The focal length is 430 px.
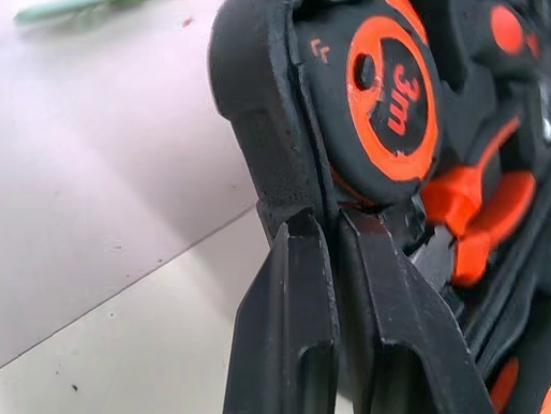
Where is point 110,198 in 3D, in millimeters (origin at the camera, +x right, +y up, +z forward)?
(-75, 4, 197)

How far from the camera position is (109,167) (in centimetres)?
21.0

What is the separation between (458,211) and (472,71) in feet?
0.176

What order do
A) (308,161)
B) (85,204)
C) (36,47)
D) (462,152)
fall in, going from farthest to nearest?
(36,47), (85,204), (462,152), (308,161)

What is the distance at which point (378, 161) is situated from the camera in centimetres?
10.2

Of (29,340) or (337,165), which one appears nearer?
(337,165)

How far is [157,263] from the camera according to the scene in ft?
0.581

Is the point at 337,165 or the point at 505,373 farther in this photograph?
the point at 505,373

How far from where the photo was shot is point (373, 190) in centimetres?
10.1

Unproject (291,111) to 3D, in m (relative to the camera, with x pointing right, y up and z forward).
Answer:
(0.003, 0.020, 0.088)

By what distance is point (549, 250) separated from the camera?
169 mm

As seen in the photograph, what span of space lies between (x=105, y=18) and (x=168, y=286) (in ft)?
0.760

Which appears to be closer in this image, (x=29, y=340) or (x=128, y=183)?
(x=29, y=340)

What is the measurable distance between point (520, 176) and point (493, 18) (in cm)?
6.6

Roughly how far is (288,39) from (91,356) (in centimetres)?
12.8

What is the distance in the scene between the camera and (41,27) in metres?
0.290

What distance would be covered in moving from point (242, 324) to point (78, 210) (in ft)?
0.494

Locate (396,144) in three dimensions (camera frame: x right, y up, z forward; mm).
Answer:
(31, 16, 109)

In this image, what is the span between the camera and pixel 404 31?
0.390ft

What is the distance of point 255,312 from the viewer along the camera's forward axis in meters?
0.066

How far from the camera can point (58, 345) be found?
152 mm

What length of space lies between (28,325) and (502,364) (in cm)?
17.0

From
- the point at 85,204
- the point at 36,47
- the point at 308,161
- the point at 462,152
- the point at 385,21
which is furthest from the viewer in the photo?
the point at 36,47
